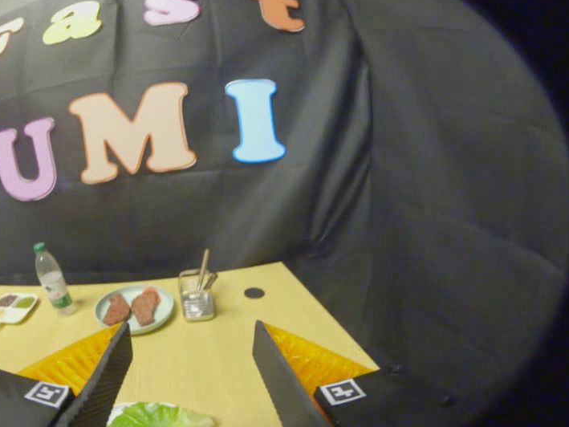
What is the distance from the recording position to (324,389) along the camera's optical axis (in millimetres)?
69

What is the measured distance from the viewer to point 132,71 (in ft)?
1.860

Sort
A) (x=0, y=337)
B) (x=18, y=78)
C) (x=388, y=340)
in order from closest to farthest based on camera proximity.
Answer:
1. (x=0, y=337)
2. (x=18, y=78)
3. (x=388, y=340)

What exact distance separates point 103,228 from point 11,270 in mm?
470

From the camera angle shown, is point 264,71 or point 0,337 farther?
point 264,71

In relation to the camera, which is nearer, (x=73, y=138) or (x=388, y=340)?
(x=73, y=138)

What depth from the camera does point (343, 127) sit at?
0.800 m

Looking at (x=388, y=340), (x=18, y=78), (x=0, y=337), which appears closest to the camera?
(x=0, y=337)

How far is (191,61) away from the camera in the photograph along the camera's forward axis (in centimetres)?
62.4

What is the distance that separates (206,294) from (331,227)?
489mm

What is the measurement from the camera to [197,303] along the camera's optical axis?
54.2cm

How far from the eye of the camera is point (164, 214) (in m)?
0.725

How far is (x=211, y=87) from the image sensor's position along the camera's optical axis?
26.46 inches

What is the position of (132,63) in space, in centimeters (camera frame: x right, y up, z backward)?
(-39.2, 52.6, -55.9)

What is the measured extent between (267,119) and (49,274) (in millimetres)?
772

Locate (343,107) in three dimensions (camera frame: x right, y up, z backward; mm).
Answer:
(213, 376, -770)

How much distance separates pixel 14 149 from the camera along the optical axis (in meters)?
0.470

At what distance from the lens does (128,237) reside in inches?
27.64

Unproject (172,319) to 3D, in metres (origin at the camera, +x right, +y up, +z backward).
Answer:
(-0.249, -0.289, -0.532)

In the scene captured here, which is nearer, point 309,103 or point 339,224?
point 309,103

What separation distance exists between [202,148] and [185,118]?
0.372 ft

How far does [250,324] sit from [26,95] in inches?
40.23

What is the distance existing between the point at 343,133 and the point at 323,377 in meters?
0.826
